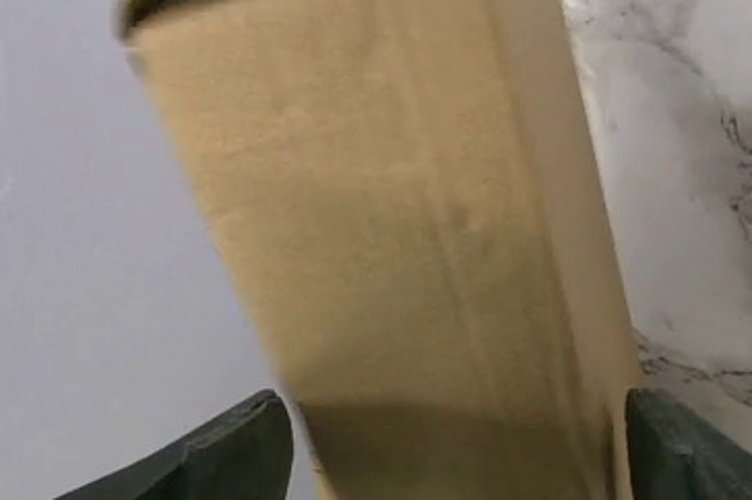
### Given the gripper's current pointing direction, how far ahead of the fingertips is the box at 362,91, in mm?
Estimated 7 mm.

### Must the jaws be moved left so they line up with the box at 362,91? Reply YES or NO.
YES

